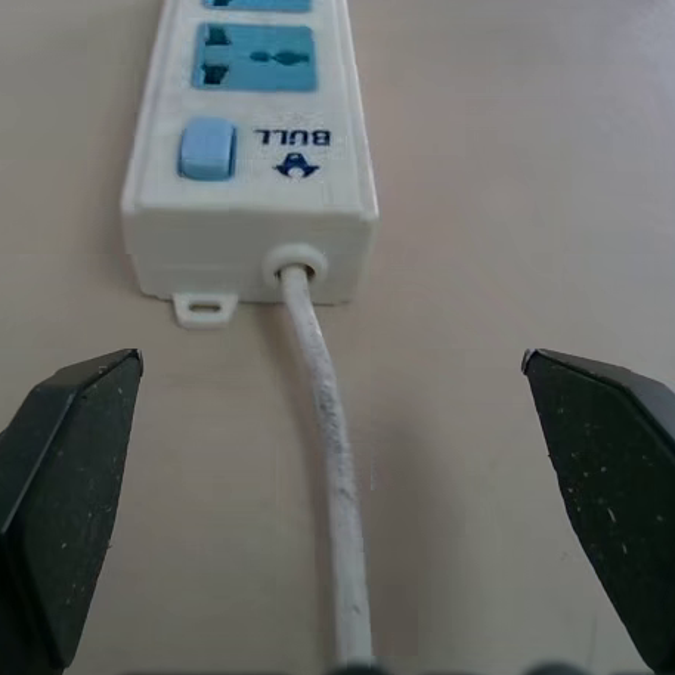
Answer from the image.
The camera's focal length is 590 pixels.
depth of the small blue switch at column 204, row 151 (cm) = 12.7
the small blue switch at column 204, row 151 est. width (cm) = 1.2
